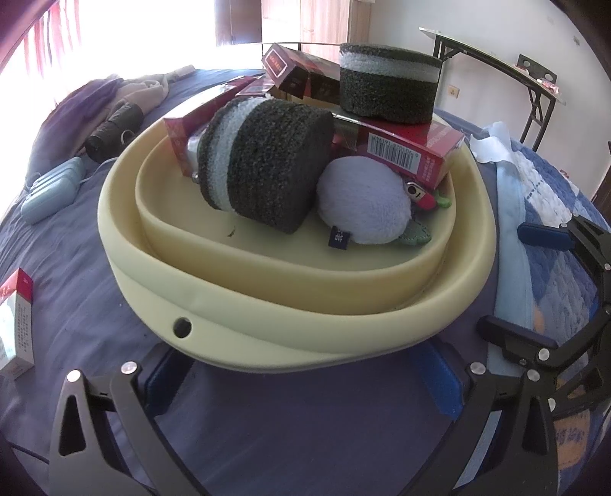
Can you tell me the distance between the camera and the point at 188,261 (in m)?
0.102

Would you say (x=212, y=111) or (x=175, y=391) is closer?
(x=175, y=391)

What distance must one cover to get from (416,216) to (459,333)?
0.073 meters

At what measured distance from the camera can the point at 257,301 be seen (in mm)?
76

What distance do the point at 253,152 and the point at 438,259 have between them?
0.100 metres

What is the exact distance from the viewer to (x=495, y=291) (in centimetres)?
11.3

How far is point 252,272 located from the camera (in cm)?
9.4

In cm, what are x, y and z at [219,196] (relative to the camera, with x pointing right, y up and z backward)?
(-4.0, 2.6, -10.7)

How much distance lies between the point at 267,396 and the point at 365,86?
17.4 centimetres

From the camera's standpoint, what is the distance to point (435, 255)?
101mm

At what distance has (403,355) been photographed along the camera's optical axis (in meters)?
0.103

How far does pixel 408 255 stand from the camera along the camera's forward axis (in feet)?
0.393

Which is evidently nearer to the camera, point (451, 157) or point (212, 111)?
point (451, 157)

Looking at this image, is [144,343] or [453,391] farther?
[144,343]

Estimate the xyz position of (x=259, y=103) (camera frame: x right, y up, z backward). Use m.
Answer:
(-0.020, 0.070, -0.095)

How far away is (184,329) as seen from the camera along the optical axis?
0.077 m

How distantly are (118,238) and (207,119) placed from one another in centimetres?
10.4

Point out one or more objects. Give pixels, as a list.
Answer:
- red-and-white carton [15, 324]
